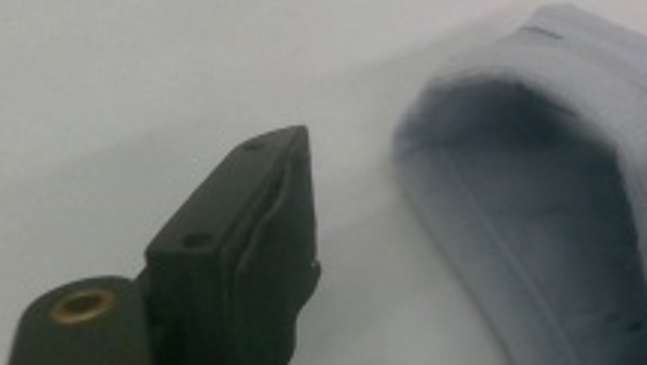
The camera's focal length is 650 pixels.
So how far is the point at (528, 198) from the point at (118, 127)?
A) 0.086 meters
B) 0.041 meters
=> A) 0.086 meters
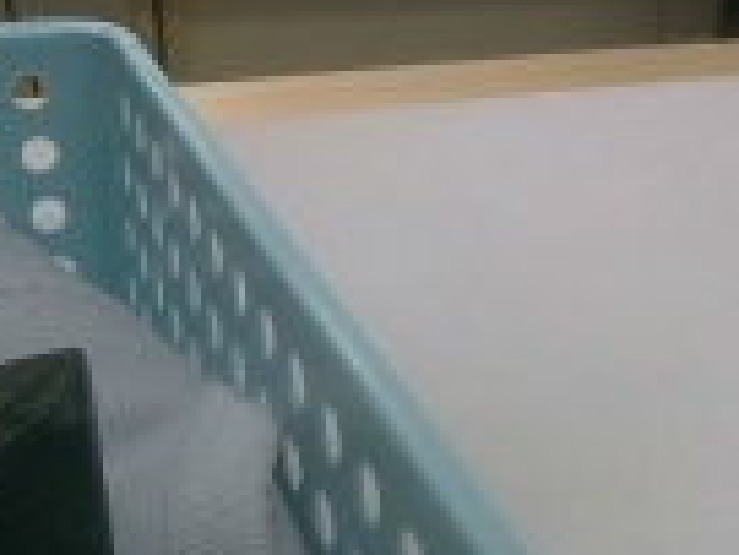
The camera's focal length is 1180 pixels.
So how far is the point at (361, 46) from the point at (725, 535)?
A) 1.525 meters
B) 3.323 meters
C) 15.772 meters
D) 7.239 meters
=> A) 1.525 meters
